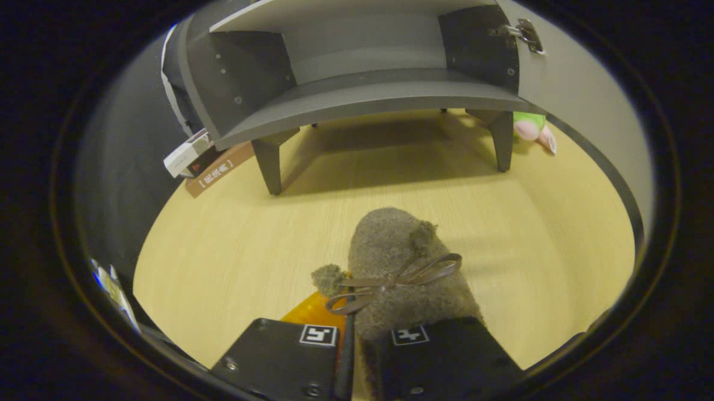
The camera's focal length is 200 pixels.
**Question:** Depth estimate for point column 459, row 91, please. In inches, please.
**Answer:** 5.6

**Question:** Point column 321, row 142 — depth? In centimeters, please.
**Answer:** 39.2

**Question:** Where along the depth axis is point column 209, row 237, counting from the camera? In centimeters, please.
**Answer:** 24.8

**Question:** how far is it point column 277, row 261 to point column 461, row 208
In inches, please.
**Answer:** 8.6

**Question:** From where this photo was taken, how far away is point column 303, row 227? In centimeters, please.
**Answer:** 23.1

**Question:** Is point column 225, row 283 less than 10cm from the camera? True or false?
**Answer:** False.

